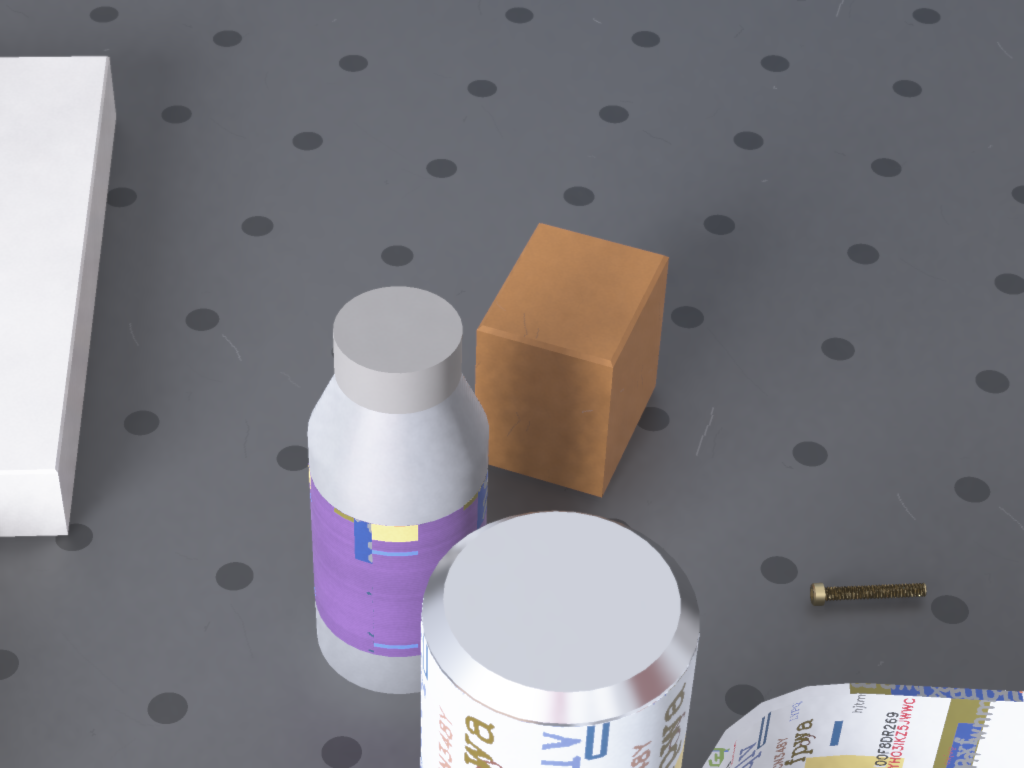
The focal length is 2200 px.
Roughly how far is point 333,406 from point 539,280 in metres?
0.11

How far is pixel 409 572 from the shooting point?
1.755 ft

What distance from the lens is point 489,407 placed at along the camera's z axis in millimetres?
611

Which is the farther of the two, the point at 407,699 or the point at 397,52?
the point at 397,52

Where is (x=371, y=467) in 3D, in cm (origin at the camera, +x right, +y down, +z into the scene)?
(-3.3, 2.0, 51.4)

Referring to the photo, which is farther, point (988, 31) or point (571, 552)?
point (988, 31)

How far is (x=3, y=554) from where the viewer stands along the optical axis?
598mm

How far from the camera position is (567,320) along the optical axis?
59.5 centimetres

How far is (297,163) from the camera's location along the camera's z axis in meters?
0.73

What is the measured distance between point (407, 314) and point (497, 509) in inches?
4.59

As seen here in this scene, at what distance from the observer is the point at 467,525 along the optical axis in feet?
1.76

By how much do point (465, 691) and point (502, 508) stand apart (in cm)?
21.3

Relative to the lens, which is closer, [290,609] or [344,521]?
[344,521]

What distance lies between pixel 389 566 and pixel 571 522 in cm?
11.2

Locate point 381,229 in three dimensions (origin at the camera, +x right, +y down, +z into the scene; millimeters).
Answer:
(-42, -49, 703)

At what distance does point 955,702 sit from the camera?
0.52 meters

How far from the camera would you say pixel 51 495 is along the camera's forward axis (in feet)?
1.94

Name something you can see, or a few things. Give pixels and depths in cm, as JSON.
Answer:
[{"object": "bolt", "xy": [864, 592], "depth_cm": 59.1}, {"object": "block", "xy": [570, 357], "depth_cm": 58.7}]
